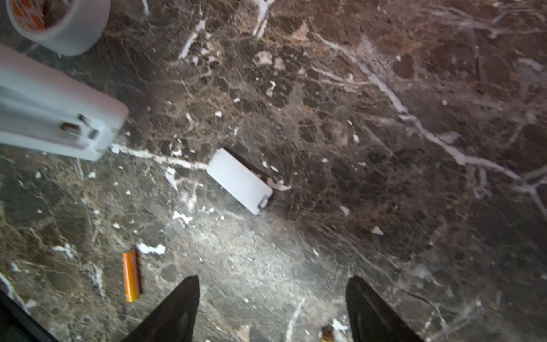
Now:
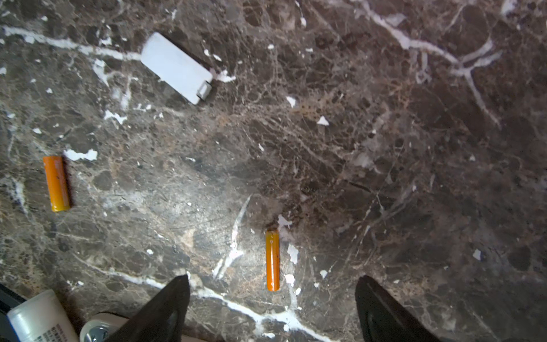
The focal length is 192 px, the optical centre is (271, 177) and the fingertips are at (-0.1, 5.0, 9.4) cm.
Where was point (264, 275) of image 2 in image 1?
out of view
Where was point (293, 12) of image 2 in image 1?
[345, 130]
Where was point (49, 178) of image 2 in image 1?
[126, 272]
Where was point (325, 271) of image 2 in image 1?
out of view
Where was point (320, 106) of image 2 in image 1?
[374, 216]
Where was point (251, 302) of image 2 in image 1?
out of view
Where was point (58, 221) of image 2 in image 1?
[129, 306]
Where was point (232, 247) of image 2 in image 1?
out of view
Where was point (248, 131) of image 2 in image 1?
[302, 236]
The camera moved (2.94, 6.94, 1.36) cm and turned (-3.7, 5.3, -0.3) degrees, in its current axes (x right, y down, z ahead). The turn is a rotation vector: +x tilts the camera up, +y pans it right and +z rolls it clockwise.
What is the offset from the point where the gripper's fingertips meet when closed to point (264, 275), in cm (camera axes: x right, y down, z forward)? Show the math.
Match in image 1: out of view, so can't triangulate
Estimated depth: about 15.7 cm
Right of the camera: about -0.6 cm
Down from the camera: about 7.5 cm
From the fingertips = (right, down, depth) - fingertips = (-0.6, 7.5, 15.7) - (-0.1, 5.0, 9.4) = (-0.5, 2.5, 6.3) cm
Between the fingers? no
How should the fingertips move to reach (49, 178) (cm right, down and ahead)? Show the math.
Match in image 1: (126, 272)
Lens distortion: small, but non-square pixels can throw off triangulation
Estimated depth: about 15.5 cm
Right of the camera = (x - centre x) * depth / focal length = (49 - 271) * 15.5 / 192 = -17.9 cm
Down from the camera = (y - centre y) * depth / focal length = (178 - 177) * 15.5 / 192 = 0.1 cm
From the fingertips = (right, down, depth) - fingertips = (-17.9, 0.1, 15.5) - (-0.1, 5.0, 9.4) = (-17.8, -4.9, 6.1) cm
Between the fingers? no
